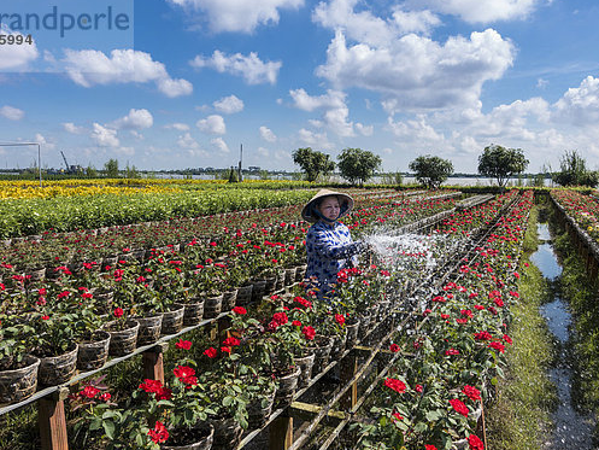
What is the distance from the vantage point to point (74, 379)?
110 inches

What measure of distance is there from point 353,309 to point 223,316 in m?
1.51

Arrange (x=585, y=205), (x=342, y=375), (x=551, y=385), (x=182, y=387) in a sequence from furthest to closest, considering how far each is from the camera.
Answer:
(x=585, y=205) → (x=551, y=385) → (x=342, y=375) → (x=182, y=387)

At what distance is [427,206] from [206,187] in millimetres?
18690

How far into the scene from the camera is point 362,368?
352 cm

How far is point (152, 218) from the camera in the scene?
1140 centimetres

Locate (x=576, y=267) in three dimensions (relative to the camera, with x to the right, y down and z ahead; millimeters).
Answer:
(7042, 1073, 10140)

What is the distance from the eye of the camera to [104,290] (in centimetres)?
418

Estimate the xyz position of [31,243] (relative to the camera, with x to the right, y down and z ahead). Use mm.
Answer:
(-4331, 294, 6775)

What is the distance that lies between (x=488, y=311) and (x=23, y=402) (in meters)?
3.58

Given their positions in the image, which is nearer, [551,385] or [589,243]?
[551,385]

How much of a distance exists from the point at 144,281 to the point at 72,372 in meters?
1.61

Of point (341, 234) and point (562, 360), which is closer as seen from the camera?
point (341, 234)

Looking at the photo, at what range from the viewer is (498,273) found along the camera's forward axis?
555 centimetres

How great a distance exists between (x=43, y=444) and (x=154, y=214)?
9.24 meters

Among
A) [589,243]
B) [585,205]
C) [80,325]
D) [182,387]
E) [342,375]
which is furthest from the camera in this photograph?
[585,205]

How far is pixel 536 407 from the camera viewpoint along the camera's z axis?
4.05 m

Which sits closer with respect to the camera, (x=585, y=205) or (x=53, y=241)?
(x=53, y=241)

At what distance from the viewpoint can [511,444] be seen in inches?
134

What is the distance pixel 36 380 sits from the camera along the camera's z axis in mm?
2608

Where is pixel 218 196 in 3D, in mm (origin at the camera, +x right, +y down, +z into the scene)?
(-2939, -1054, 15023)

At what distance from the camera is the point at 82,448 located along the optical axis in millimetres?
3320

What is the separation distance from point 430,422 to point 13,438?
328cm
